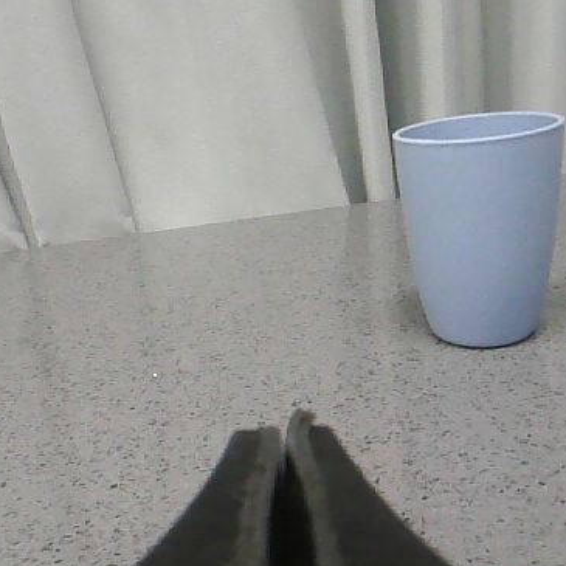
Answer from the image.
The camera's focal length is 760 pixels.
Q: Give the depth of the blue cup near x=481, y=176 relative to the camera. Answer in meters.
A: The blue cup near x=481, y=176 sits about 0.334 m away.
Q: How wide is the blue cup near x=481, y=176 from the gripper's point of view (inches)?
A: Approximately 2.7 in.
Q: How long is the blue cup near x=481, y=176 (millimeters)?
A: I'd guess 121 mm.
